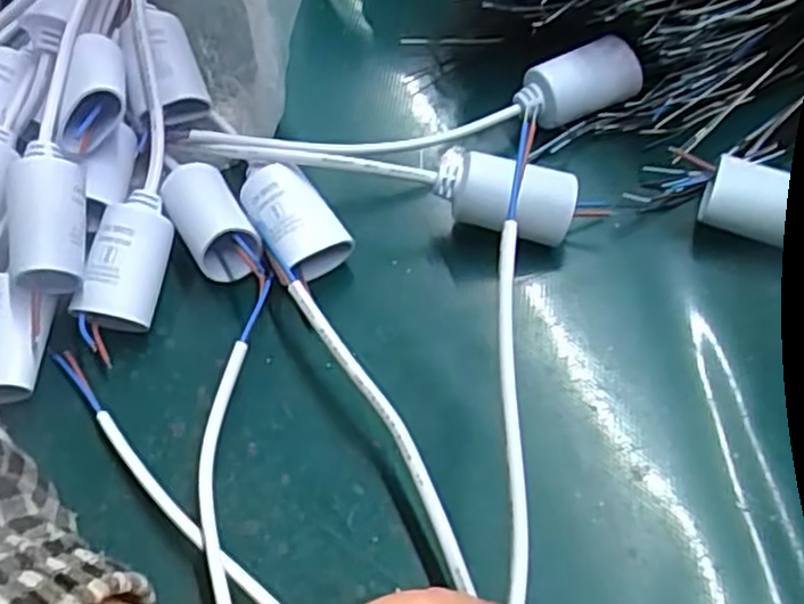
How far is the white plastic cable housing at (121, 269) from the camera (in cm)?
29.6
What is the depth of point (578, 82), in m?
0.312
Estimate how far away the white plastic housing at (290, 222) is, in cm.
30.4
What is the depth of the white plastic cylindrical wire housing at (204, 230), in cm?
30.4
